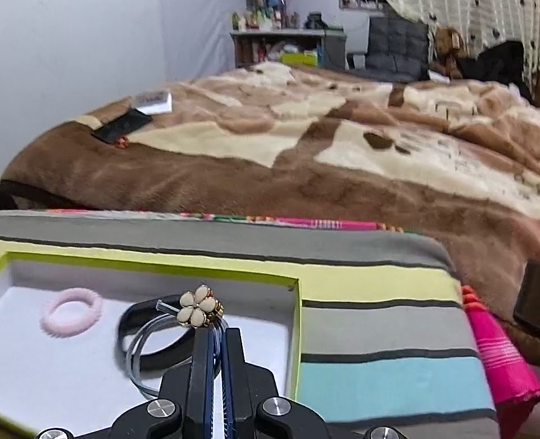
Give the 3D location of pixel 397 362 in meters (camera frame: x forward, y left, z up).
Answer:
(0.214, -0.092, -0.095)

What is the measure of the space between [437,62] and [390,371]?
93.29 inches

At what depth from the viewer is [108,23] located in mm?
1450

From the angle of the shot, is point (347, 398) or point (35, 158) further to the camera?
point (35, 158)

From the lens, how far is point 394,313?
254mm

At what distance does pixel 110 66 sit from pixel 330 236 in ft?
5.625

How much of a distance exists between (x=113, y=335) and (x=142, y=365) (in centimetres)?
4.4

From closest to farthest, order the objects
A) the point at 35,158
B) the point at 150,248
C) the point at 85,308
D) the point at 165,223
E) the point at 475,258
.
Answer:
the point at 85,308, the point at 150,248, the point at 165,223, the point at 475,258, the point at 35,158

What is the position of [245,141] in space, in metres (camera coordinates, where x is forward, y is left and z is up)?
(0.749, 0.051, 0.172)

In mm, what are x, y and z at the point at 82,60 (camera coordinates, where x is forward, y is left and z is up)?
(1397, 882, 817)

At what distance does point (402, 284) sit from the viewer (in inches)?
11.13

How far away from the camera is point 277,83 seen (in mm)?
1280

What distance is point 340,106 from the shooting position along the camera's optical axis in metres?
0.958

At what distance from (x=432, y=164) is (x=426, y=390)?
0.552 metres

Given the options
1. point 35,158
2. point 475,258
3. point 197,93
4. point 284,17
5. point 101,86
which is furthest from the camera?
point 284,17

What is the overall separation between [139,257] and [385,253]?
0.234 meters

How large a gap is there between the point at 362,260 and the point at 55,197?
2.100 ft

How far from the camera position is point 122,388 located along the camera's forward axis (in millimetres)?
191

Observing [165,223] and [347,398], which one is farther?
[165,223]

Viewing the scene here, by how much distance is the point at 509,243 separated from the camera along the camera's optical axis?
1.521 feet

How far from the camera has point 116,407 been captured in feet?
0.581

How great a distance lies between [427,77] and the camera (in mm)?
1943

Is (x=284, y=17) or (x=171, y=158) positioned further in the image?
(x=284, y=17)
